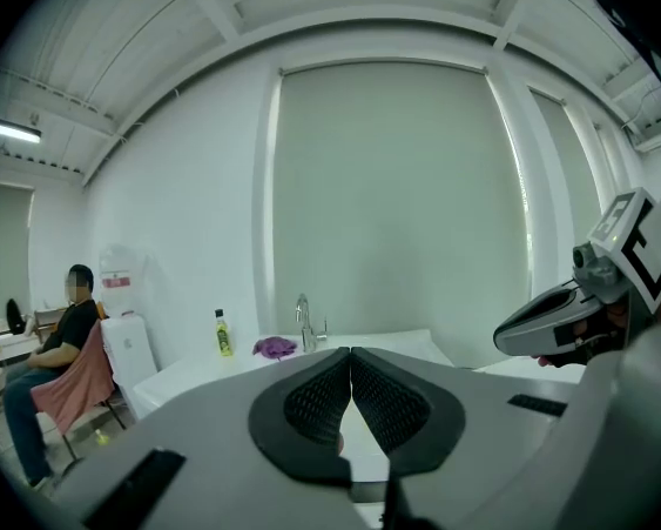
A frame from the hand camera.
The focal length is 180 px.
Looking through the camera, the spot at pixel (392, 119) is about 0.80 m away.
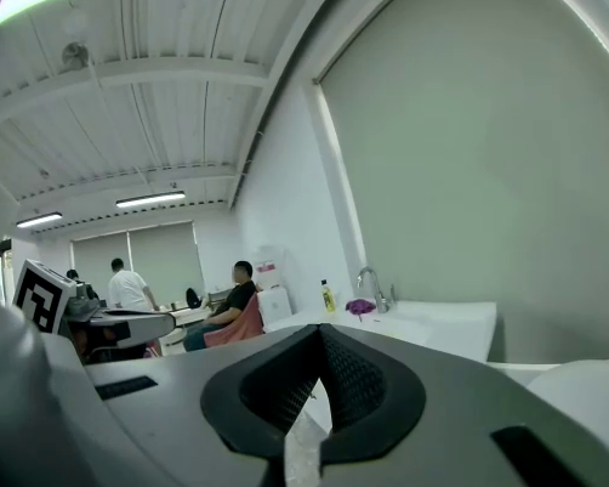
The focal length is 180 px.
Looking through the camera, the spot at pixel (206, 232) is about 4.35 m away.
